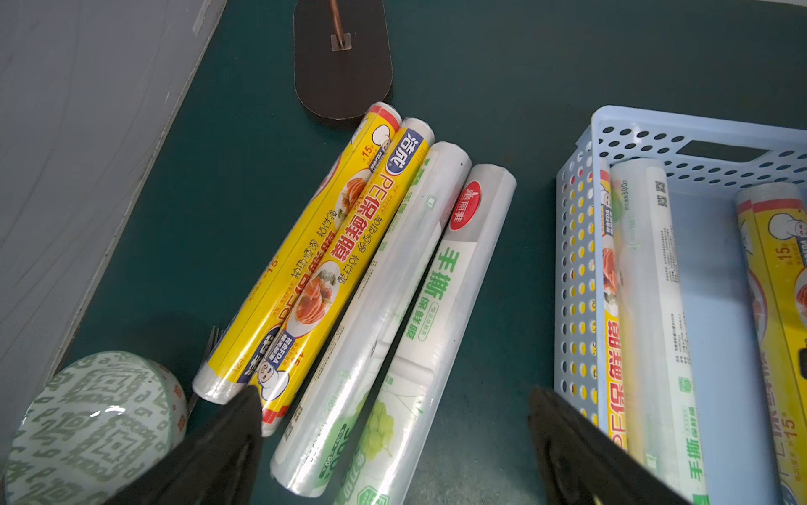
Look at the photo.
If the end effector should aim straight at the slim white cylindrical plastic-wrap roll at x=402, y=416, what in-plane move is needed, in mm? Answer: right: 2 millimetres, down: 118 millimetres
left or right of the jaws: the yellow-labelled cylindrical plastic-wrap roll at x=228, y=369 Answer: left
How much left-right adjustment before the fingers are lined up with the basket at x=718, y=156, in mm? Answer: right: 297 millimetres
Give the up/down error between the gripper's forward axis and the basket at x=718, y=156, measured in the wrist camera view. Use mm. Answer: up: 37 millimetres
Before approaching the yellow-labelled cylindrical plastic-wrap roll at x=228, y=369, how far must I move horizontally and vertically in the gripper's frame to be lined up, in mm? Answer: left: 142 millimetres, down: 106 millimetres
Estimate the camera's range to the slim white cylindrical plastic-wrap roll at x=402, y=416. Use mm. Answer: ~215 millimetres
